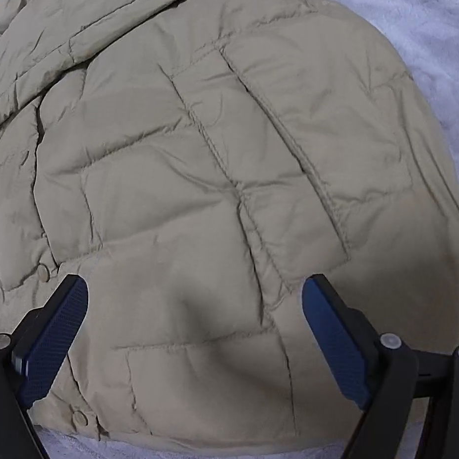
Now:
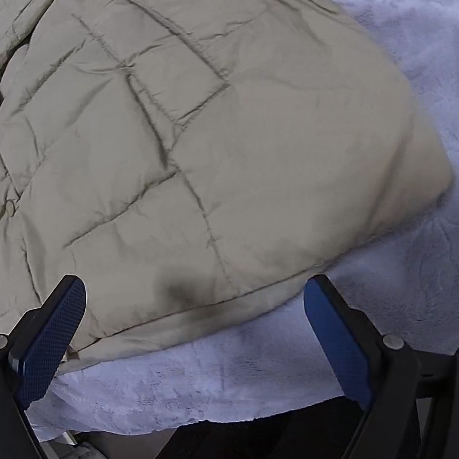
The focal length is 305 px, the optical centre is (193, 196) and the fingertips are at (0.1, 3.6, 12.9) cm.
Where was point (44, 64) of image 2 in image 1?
[115, 126]
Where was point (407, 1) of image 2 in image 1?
out of view
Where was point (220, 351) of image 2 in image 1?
out of view
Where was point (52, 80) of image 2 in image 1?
[126, 157]
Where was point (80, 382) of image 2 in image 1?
[99, 447]
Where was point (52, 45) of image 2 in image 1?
[128, 102]
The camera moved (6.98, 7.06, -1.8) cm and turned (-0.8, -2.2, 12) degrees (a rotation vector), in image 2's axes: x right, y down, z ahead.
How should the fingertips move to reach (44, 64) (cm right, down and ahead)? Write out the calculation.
Match in image 1: (115, 126)
Lens distortion: too large to triangulate
Depth ≈ 21.4 cm
Right of the camera ≈ -12.4 cm
Down from the camera ≈ -11.0 cm
Offset = (right, down, depth) - fingertips = (-12.4, -11.0, 21.4) - (0.1, 3.6, 12.9) = (-12.5, -14.6, 8.5) cm
Between the fingers? no
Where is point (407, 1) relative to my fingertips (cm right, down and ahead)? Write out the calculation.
Match in image 1: out of view, so can't triangulate
Depth ≈ 11.0 cm
Right of the camera ≈ 11.7 cm
Down from the camera ≈ -10.7 cm
Offset = (right, down, depth) - fingertips = (11.7, -10.7, 11.0) - (0.1, 3.6, 12.9) = (11.6, -14.3, -1.9) cm
Between the fingers? no
